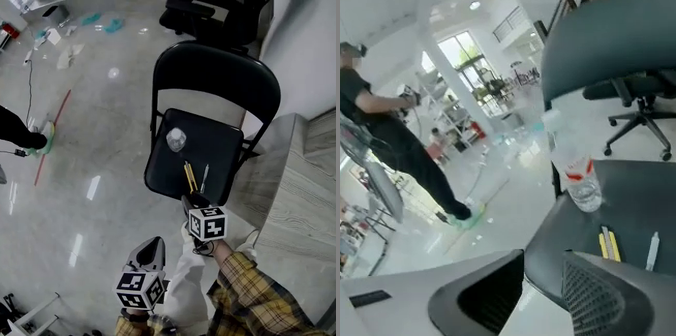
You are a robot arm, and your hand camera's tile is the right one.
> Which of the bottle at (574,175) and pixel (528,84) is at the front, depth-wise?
That would be the bottle at (574,175).
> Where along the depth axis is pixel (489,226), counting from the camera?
Depth: 1.21 meters.
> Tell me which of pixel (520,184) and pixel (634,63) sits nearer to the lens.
That would be pixel (634,63).
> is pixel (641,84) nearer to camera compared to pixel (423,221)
Yep
